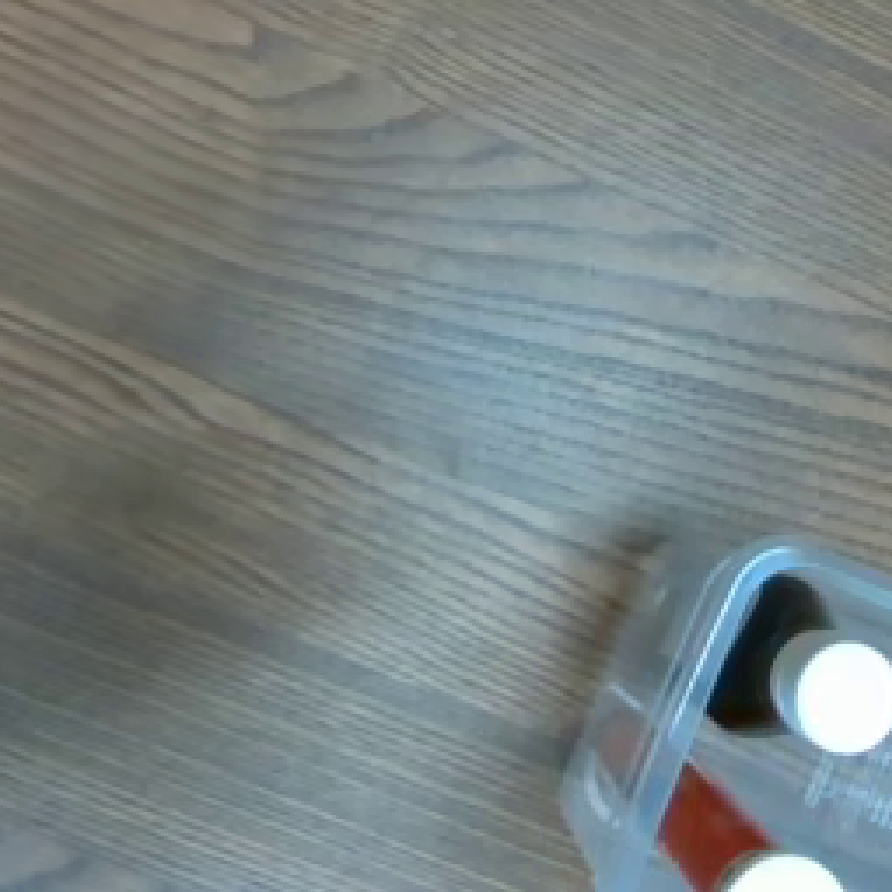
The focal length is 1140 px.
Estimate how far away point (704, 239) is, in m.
0.430
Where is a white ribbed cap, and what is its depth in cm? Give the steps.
Position in the image: (837, 690)
Edge pixels: (815, 743), (853, 642)
Size in the image = sqrt((853 - 815)^2 + (743 - 642)^2) = 108 px
Real size: about 2.9 cm
Distance = focal length * real size / size in the image = 1140 * 2.9 / 108 = 30.6 cm
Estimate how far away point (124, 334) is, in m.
0.390
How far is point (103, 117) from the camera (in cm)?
39.4
